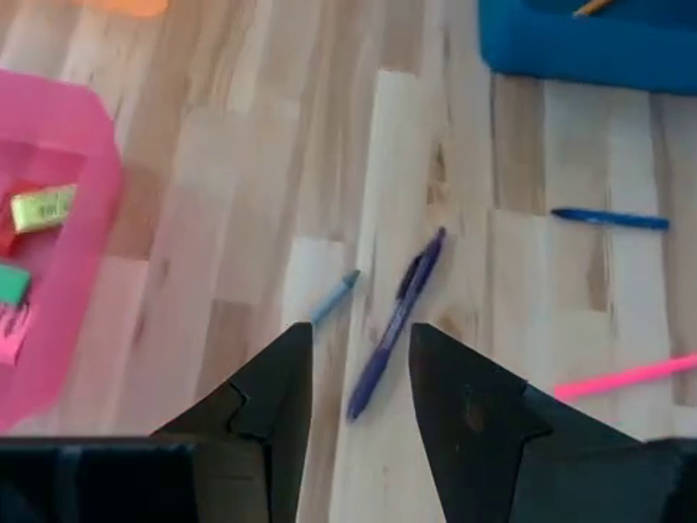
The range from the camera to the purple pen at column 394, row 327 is 303mm.
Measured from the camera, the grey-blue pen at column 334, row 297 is 307mm away.
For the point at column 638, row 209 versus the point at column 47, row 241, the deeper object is the point at column 638, row 209.
